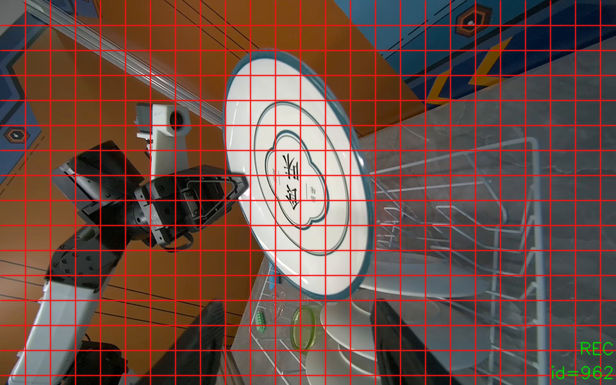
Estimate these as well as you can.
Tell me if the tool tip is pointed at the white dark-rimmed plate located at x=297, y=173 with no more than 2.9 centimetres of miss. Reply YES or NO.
YES.
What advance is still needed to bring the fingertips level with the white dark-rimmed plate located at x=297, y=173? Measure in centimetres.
It's 10.1 centimetres.
